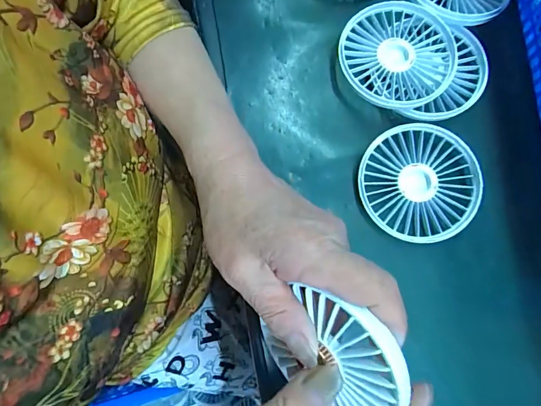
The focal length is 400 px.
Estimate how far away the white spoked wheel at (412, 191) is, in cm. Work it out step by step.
Endpoints: (357, 183), (483, 183)
Real span ≈ 9.8 cm
Span in the image = 483 - 357 = 126 px
Depth = focal length · real span / span in the image = 400 · 9.8 / 126 = 31.1 cm
